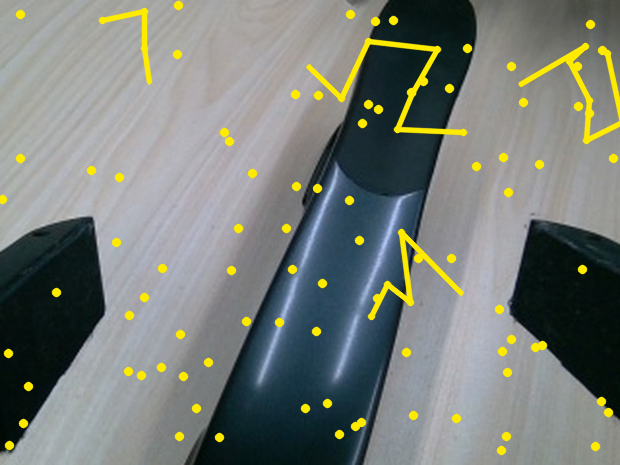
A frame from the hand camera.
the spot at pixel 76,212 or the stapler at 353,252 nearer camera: stapler at 353,252
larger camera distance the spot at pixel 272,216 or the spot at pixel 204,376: spot at pixel 272,216
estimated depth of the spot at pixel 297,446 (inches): 3.9
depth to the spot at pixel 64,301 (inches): 3.0
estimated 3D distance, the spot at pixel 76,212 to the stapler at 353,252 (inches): 6.1
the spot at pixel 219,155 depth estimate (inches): 8.8
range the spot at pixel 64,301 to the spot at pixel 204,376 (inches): 4.2
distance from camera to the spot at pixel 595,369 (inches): 3.1
